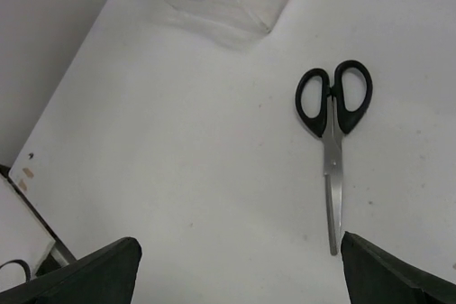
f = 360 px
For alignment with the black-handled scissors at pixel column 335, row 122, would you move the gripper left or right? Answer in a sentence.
The black-handled scissors at pixel column 335, row 122 lies to the gripper's right.
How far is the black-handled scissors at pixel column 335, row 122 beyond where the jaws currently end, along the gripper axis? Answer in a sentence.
The axial distance from the jaws to the black-handled scissors at pixel column 335, row 122 is 15 cm.
